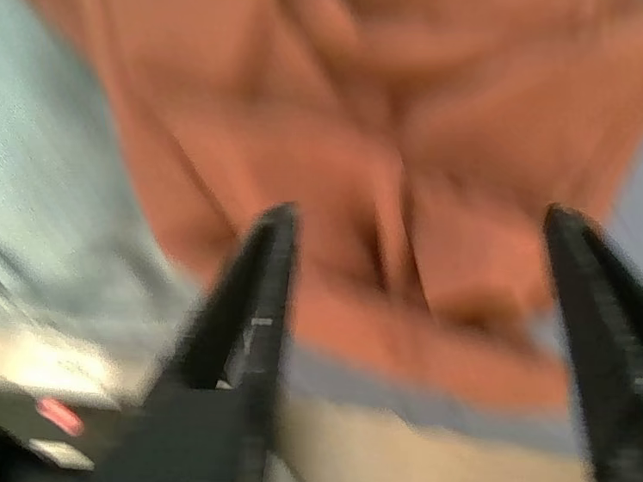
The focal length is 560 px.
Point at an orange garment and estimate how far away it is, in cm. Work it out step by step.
Location: (356, 71)
Edges: (36, 8), (605, 214)
Apparent size = √((605 - 36)² + (214 - 8)²) = 605 px
Physical size ≈ 30.2 cm
Distance from the camera = focal length · physical size / apparent size = 560 · 30.2 / 605 = 28.0 cm
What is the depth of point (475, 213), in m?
0.270
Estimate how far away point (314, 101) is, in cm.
28.0
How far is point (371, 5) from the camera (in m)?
0.280
